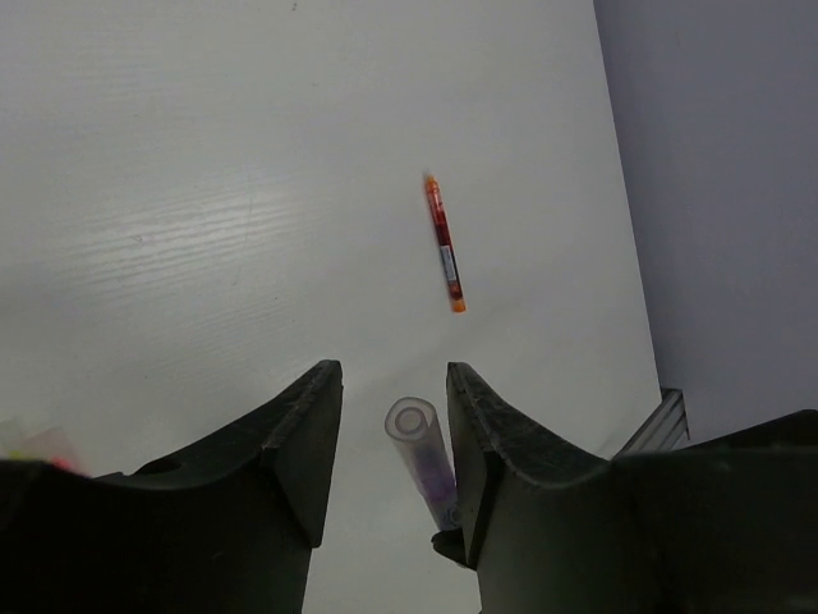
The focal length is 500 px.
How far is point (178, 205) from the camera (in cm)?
27.7
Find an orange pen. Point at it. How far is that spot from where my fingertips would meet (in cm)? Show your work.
Where the fingertips would meet: pixel (392, 368), depth ≈ 14.9 cm
Orange pen: pixel (444, 243), depth ≈ 41.7 cm
Forward = object depth - fingertip depth = 41.7 - 14.9 = 26.8 cm
Right of the fingertips ≈ 3.2 cm
Down from the fingertips ≈ -7.5 cm
Straight-line distance = √(forward² + right² + down²) = √(26.8² + 3.2² + (-7.5)²) = 28.0 cm
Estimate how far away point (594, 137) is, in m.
0.603
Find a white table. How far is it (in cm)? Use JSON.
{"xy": [192, 192], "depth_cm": 28.2}
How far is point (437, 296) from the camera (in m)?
0.413
